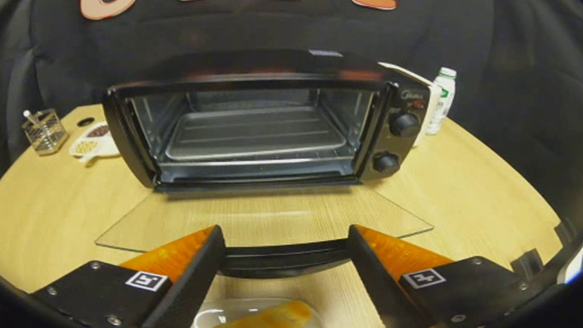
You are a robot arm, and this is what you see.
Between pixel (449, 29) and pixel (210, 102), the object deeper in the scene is pixel (449, 29).
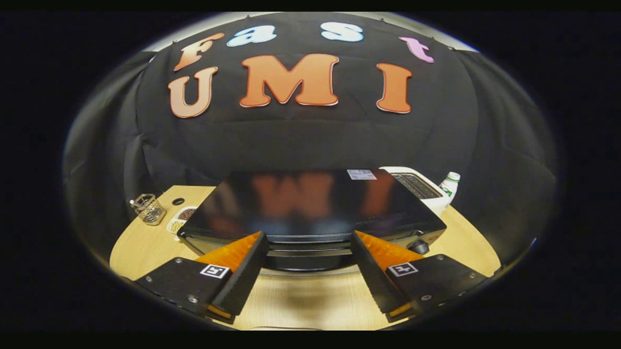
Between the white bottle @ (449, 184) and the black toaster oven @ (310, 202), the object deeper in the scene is the white bottle.
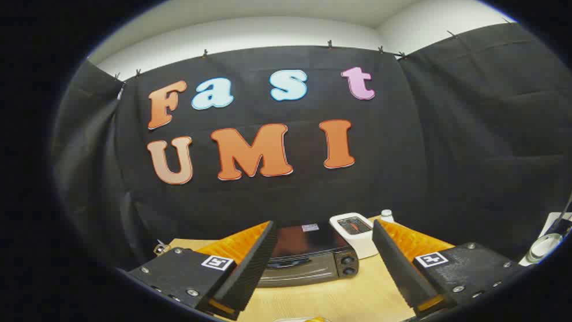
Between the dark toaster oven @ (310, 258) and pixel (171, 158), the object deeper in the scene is pixel (171, 158).
